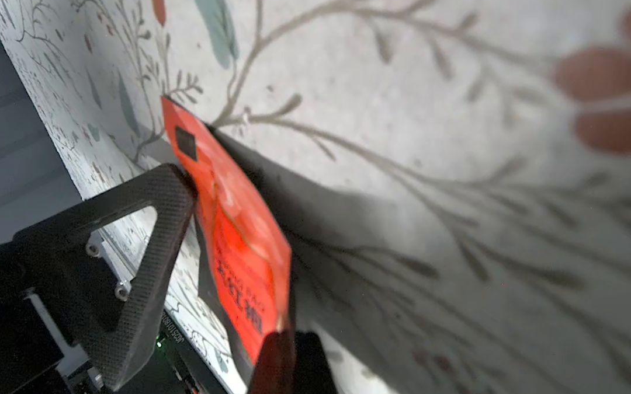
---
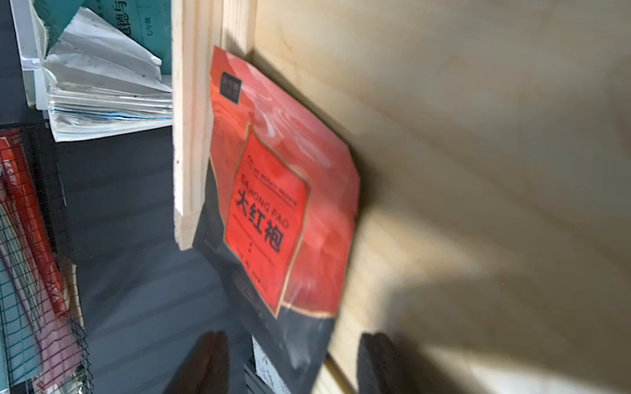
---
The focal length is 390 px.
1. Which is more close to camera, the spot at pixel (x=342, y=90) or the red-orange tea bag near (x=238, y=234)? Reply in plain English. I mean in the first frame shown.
Pretty sure it's the spot at pixel (x=342, y=90).
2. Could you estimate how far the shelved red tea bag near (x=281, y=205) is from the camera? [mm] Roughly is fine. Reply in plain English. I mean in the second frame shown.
Depth: 121 millimeters.
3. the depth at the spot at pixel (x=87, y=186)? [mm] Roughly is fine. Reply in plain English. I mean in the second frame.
586 millimeters, roughly.
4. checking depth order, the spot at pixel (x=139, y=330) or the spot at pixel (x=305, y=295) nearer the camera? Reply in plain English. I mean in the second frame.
Should be the spot at pixel (x=305, y=295).
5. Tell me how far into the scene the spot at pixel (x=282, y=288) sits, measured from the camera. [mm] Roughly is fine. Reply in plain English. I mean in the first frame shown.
Around 92 millimeters.
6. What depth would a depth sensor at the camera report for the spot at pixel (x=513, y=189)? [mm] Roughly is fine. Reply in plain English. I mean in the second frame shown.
About 64 millimeters.
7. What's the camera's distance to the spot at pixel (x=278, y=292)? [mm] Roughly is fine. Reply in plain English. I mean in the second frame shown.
It's roughly 132 millimeters from the lens.
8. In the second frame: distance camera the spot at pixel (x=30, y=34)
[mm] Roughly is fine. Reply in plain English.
Depth: 251 millimeters.
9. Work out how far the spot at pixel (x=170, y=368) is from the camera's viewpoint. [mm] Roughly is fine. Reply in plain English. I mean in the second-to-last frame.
368 millimeters from the camera.
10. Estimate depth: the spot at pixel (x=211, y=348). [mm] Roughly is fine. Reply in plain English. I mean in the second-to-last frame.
The depth is 265 millimeters.
